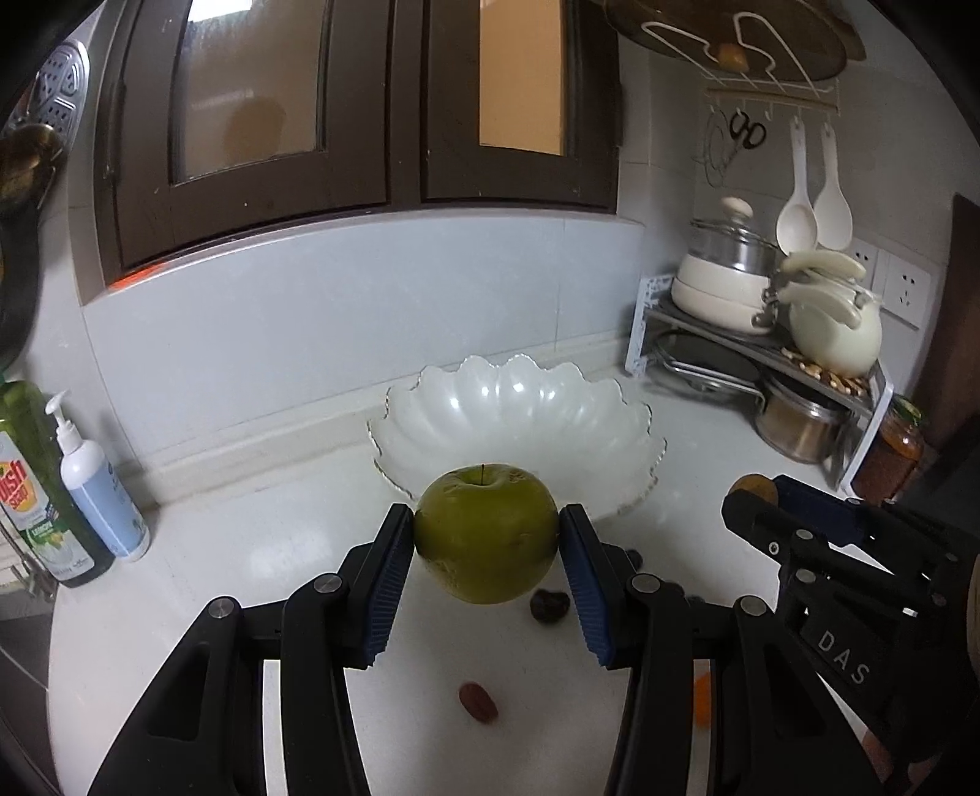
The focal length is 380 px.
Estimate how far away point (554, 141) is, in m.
0.47
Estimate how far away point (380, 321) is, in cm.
40.0
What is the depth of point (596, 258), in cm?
51.6
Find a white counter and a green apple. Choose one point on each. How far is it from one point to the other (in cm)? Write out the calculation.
White counter: at (213, 551), depth ~ 28.2 cm
Green apple: at (486, 533), depth ~ 10.2 cm
Difference in the image plane ~ 28.7 cm
Depth difference = 28.2 - 10.2 = 18.0 cm
Straight-line distance = sqrt(difference in the image plane**2 + depth difference**2) = sqrt(28.7**2 + 18.0**2) = 33.9 cm
